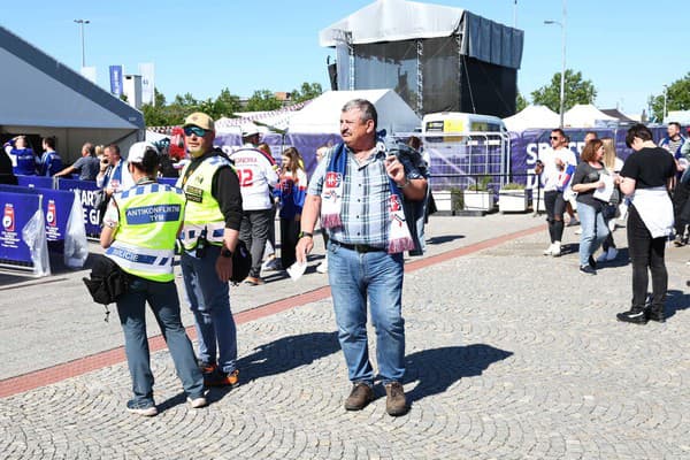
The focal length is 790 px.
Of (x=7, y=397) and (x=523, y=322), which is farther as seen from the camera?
(x=523, y=322)

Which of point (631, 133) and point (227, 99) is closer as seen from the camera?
point (631, 133)

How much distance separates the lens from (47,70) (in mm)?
17312

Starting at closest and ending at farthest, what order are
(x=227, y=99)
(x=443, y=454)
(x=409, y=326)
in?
(x=443, y=454) < (x=409, y=326) < (x=227, y=99)

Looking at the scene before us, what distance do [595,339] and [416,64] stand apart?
3661 cm

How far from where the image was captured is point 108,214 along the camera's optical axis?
4625 mm

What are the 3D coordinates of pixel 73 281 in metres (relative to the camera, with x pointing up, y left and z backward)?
(-0.64, 3.38, -9.81)

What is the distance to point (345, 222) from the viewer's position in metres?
4.69

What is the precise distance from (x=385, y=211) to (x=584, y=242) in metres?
5.95

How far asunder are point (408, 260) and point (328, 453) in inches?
276

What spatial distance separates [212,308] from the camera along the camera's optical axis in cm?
515

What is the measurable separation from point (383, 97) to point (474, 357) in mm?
20144

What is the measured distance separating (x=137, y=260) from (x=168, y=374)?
128 centimetres

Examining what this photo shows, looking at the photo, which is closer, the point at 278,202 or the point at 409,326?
the point at 409,326

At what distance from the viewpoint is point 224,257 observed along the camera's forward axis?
4.95 m

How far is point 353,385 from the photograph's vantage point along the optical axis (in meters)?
4.97

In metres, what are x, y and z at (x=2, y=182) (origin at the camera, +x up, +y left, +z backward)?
(0.73, 5.23, -12.07)

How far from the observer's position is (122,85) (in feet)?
170

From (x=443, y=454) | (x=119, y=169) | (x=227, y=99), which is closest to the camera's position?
(x=443, y=454)

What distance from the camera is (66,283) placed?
9.65 m

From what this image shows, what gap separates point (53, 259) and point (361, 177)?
8.35m

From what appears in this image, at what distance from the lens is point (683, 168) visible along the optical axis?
13.8 m

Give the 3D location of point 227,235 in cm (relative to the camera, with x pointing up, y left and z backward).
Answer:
(-3, 74, -496)
